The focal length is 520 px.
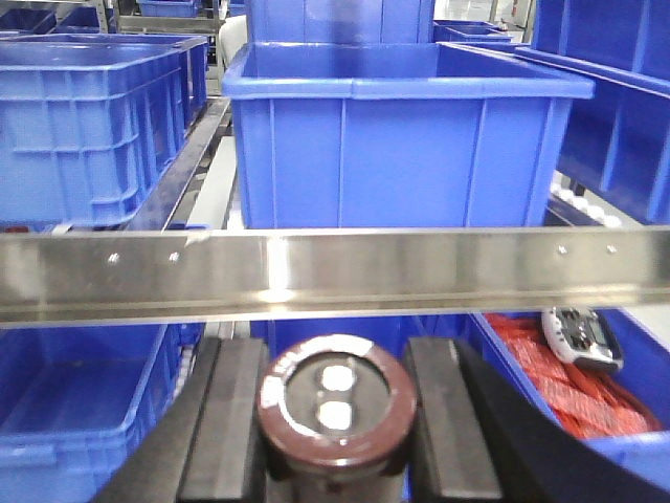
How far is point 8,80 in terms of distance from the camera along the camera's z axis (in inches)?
19.89

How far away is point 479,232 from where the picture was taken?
0.549 metres

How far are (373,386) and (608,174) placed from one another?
0.720m

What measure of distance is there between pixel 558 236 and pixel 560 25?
0.466 metres

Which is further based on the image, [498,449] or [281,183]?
[281,183]

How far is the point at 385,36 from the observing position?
113.2 centimetres

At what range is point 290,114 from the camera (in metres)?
0.521

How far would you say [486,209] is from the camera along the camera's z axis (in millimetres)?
558

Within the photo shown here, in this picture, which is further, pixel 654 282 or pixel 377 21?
pixel 377 21

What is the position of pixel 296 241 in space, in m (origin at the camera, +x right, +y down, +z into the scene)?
(-0.042, 0.008, 0.560)

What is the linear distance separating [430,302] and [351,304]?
8.6cm

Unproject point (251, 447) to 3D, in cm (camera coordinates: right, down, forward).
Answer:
(-1.2, 3.2, 7.7)

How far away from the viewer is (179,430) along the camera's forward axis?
3.12 inches

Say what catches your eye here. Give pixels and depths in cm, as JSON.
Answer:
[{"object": "cylindrical capacitor", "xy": [335, 398], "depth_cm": 9.0}]

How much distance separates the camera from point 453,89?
50.1 cm

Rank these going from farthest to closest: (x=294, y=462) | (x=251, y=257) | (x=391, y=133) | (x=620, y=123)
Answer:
(x=620, y=123) → (x=251, y=257) → (x=391, y=133) → (x=294, y=462)

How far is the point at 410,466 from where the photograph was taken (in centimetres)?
7.8

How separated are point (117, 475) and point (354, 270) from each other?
0.516 m
